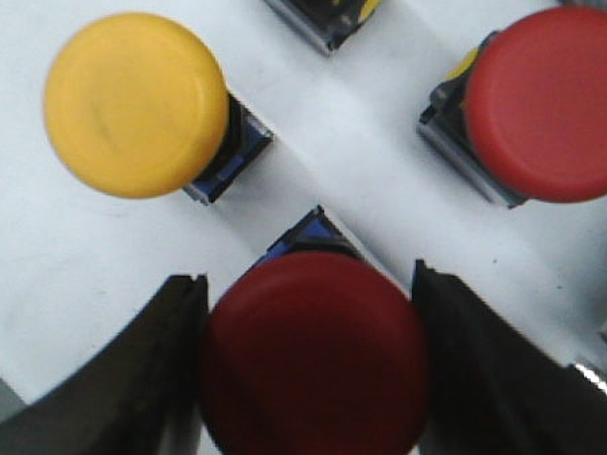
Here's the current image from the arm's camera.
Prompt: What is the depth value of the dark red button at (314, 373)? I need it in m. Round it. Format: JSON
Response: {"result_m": 0.10}

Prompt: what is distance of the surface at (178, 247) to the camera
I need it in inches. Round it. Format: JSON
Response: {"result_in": 8}

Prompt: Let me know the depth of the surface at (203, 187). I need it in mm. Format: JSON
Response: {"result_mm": 183}

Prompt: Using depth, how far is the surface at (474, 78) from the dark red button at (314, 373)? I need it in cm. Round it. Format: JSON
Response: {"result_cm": 7}

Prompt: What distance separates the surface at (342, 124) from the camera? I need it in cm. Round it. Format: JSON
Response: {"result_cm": 20}

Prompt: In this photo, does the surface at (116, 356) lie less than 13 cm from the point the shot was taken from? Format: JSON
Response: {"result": true}

